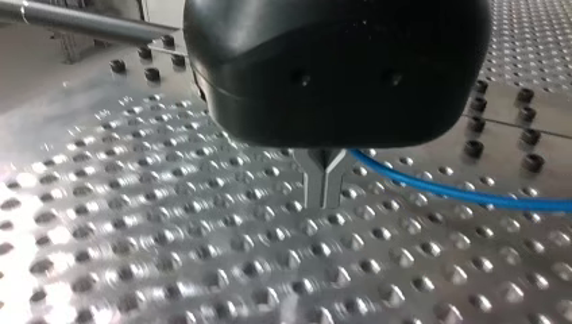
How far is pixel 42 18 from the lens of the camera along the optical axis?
1.600 feet

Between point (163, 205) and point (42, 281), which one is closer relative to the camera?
point (42, 281)

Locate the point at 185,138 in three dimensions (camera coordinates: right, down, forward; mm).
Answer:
(-57, -18, 225)

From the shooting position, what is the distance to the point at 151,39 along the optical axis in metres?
0.45

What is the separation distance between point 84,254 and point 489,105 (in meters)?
0.25

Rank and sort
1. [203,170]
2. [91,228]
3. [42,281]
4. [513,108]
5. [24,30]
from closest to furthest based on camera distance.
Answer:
[42,281]
[91,228]
[203,170]
[513,108]
[24,30]

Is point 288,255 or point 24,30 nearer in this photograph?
point 288,255

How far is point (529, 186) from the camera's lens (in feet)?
0.67

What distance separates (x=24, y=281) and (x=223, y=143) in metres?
0.11

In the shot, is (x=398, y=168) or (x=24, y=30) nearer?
(x=398, y=168)

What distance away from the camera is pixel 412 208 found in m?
0.19

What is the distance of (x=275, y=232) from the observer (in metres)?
0.17

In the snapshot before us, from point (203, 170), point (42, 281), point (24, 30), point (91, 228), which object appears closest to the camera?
point (42, 281)

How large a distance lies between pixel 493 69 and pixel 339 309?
26.8 cm

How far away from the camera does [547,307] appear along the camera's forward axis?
5.73 inches

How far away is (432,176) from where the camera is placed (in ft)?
0.68

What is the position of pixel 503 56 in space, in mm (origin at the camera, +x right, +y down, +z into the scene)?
(183, -98, 352)

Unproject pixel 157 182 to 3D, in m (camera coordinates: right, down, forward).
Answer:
(-0.062, 0.006, 0.193)

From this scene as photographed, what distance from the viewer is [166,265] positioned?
15.3 centimetres

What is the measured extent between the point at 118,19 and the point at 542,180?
444mm

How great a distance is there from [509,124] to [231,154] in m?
0.17

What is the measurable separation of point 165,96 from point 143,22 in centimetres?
23.7

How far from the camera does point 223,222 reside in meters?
0.17
